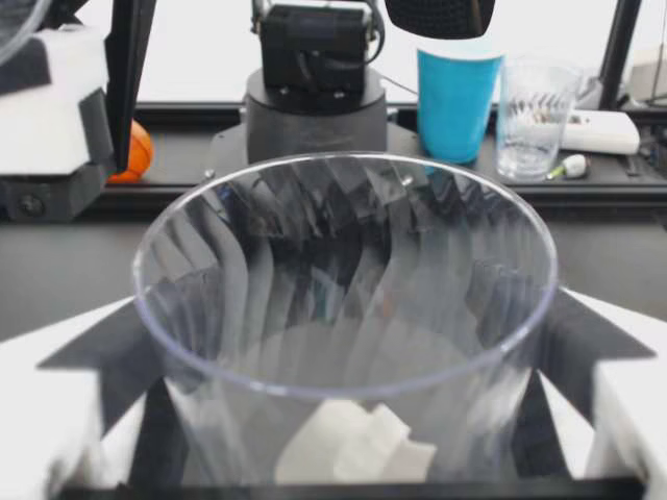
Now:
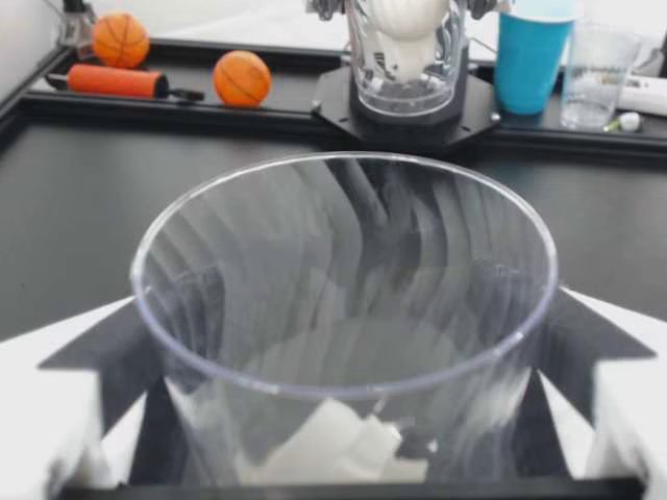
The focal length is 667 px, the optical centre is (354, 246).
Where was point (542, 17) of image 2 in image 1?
[466, 53]
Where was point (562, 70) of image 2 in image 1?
[494, 109]
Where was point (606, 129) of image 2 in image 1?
[549, 176]
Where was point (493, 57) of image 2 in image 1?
[414, 99]
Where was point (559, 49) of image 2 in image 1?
[488, 90]
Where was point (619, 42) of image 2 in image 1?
[556, 77]
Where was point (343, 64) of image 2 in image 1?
[241, 118]
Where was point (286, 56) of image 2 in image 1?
[174, 114]
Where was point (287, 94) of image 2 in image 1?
[176, 160]
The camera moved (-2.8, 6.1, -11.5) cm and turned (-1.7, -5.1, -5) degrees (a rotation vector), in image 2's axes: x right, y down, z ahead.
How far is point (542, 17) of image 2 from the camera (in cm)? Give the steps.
Same point in image 1: (466, 53)
Lens distortion: small
With the camera's turn undone = (466, 53) rotated by (1.7, 5.1, 5) degrees = (547, 41)
Parallax in y = 41 - 17 = 24 px
Pixels from centre = 41 - 246 = -205 px
Depth = (focal length * move down - pixels from centre * move ahead) / parallax = (667 * 6.1 - (-205) * (-11.5)) / 24 = (4068.7 - 2357.5) / 24 = 1711.2 / 24 = 71.3 cm
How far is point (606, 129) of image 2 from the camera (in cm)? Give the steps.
Same point in image 1: (549, 176)
Lens distortion: small
With the camera's turn undone = (549, 176) rotated by (1.7, 5.1, 5) degrees = (623, 174)
Parallax in y = 174 - 129 = 45 px
Pixels from centre = 174 - 246 = -72 px
Depth = (focal length * move down - pixels from centre * move ahead) / parallax = (667 * 6.1 - (-72) * (-11.5)) / 45 = (4068.7 - 828) / 45 = 3240.7 / 45 = 72.0 cm
